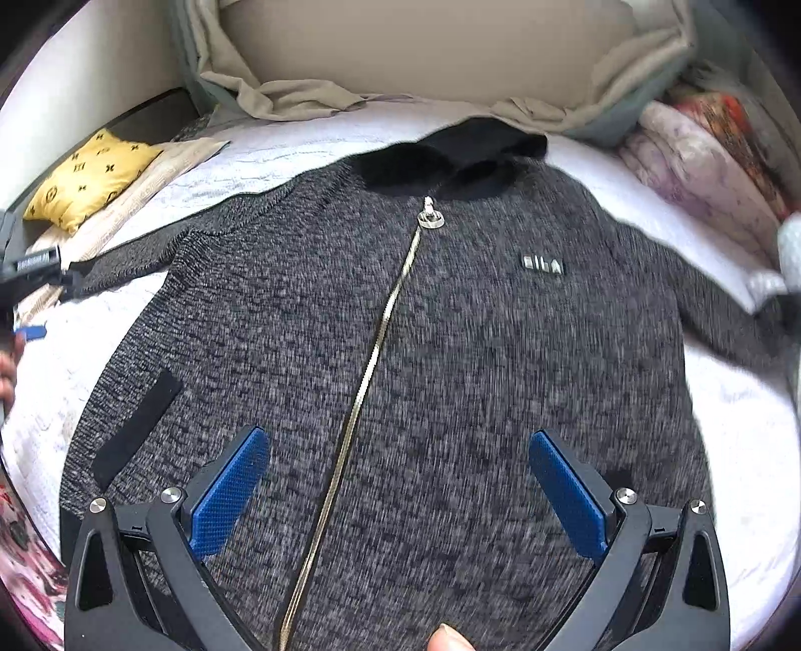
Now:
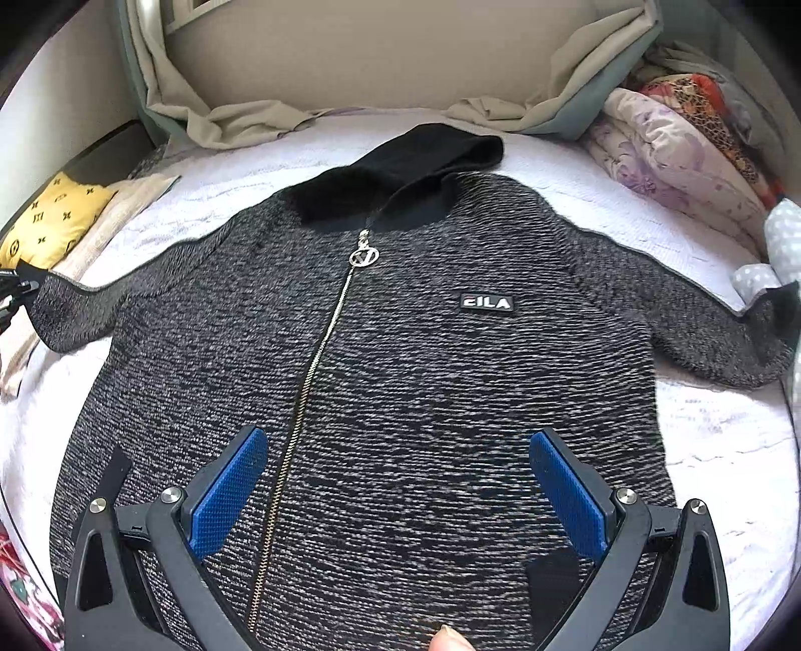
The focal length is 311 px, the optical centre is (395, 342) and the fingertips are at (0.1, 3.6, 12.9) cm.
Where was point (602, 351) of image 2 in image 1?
[639, 315]
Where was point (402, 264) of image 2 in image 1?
[466, 227]
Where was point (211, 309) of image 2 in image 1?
[281, 248]
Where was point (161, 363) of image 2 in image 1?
[225, 292]
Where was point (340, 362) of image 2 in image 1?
[417, 297]
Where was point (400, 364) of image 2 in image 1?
[472, 303]
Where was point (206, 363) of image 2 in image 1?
[279, 291]
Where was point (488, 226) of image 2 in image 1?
[540, 204]
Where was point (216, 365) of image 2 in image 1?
[291, 293]
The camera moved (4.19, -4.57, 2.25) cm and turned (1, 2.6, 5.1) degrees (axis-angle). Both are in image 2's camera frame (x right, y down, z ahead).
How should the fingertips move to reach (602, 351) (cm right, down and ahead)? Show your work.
Same point in image 1: (639, 315)
Lens distortion: too large to triangulate
Estimated depth ~ 18.1 cm
Right of the camera ~ 14.4 cm
Down from the camera ~ 0.7 cm
Offset = (right, down, depth) - fingertips = (14.4, 0.7, 18.1) - (0.1, 3.6, 12.9) = (14.3, -2.9, 5.2) cm
Is that point where the fingertips would close? no
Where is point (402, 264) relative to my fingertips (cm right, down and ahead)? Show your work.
Same point in image 1: (466, 227)
Lens distortion: too large to triangulate
Estimated depth ~ 27.6 cm
Right of the camera = (x - centre x) * depth / focal length = (402 - 395) * 27.6 / 311 = 0.6 cm
Down from the camera = (y - centre y) * depth / focal length = (264 - 342) * 27.6 / 311 = -6.9 cm
Offset = (right, down, depth) - fingertips = (0.6, -6.9, 27.6) - (0.1, 3.6, 12.9) = (0.5, -10.5, 14.7) cm
Is that point where the fingertips would close? no
